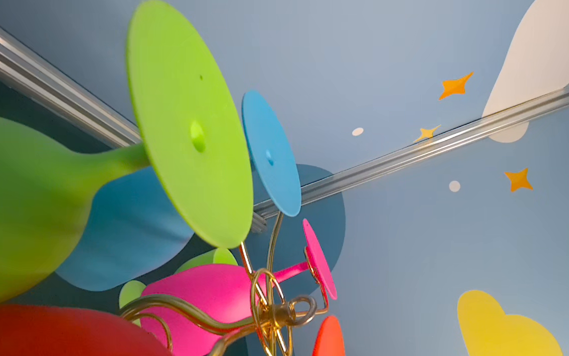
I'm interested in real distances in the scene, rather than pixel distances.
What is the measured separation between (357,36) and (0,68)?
42.8cm

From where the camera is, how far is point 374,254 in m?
0.804

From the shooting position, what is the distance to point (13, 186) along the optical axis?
12.4 centimetres

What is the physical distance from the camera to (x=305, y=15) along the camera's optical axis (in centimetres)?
48.5

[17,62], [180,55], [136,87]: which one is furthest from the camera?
[17,62]

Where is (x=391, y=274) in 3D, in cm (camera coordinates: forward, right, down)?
(77.4, 25.7, 22.0)

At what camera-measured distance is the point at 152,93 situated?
0.317ft

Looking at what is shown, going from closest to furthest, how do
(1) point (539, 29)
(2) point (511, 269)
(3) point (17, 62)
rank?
1. (3) point (17, 62)
2. (1) point (539, 29)
3. (2) point (511, 269)

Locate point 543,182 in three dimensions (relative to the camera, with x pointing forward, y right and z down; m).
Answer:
(0.733, 0.573, 0.013)

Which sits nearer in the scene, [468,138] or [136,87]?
[136,87]

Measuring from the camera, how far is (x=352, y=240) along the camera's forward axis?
83.5 centimetres

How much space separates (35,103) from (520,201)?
893 mm

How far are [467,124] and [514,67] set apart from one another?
0.162 meters

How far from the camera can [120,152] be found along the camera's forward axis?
0.470 feet

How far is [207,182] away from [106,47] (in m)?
0.427

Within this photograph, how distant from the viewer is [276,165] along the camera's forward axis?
0.227 metres

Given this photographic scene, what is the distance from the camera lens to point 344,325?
76.9 centimetres

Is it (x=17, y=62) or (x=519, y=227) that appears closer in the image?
(x=17, y=62)

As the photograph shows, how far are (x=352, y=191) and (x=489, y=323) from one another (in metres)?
0.423

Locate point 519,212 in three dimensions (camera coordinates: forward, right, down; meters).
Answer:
(0.727, 0.523, 0.074)

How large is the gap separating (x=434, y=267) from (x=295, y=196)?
2.096 feet

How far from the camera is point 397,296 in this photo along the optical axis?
75.1cm
